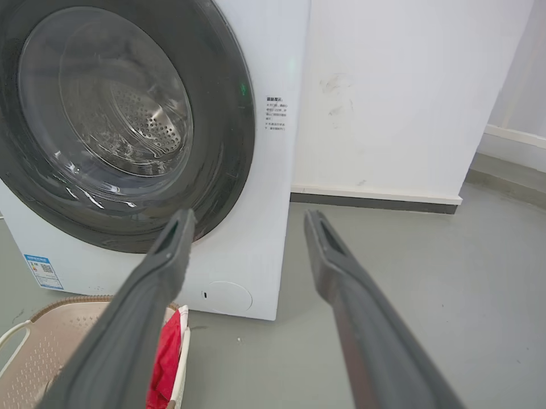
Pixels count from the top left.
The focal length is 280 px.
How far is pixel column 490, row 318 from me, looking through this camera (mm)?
Approximately 747 mm
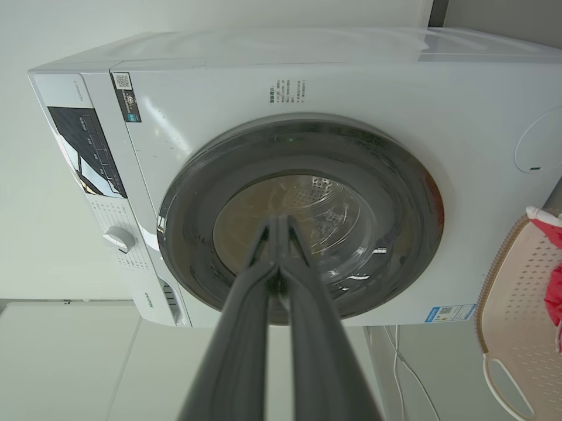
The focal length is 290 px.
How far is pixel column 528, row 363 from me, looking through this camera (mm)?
Approximately 487 mm
